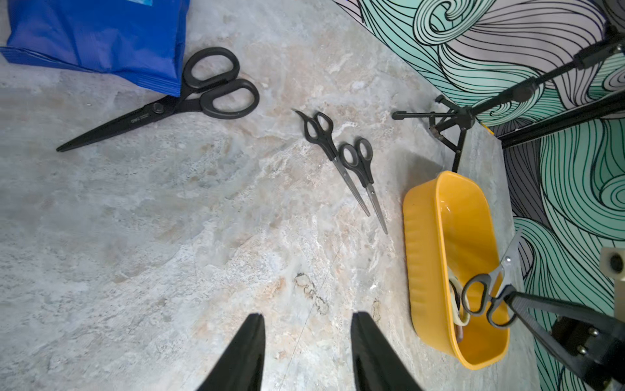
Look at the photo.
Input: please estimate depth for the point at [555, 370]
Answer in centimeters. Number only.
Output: 51.2
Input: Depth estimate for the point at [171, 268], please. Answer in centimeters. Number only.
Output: 18.4
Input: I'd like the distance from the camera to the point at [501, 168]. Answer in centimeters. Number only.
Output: 61.8
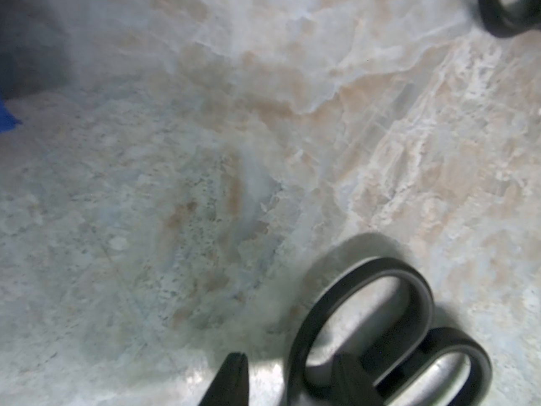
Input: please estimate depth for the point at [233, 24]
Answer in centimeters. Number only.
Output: 9.1
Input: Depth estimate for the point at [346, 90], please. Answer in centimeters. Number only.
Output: 9.5
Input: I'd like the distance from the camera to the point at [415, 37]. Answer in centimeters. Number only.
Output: 9.4
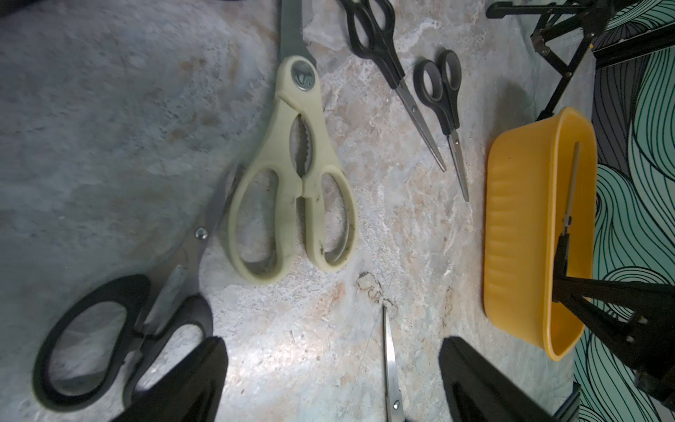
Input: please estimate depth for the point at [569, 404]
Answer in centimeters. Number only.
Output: 51.5
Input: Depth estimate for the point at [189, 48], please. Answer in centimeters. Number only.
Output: 11.5
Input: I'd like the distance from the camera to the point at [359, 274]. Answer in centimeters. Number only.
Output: 17.9
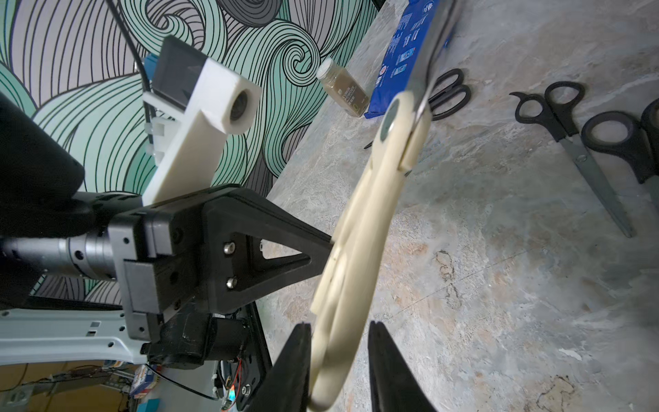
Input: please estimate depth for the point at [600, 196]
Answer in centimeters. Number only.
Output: 18.0
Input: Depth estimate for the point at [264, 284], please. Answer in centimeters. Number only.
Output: 14.1
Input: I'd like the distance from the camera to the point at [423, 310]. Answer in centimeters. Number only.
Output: 23.9
